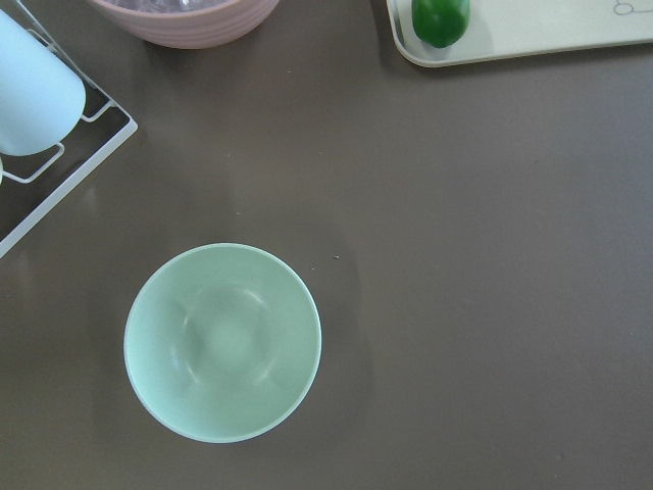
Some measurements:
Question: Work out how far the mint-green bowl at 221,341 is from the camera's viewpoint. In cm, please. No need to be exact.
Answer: 38cm

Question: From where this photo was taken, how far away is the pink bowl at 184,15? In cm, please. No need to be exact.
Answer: 33cm

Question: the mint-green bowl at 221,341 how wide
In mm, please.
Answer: 135mm

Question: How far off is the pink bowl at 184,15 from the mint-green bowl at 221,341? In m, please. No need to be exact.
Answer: 0.24m

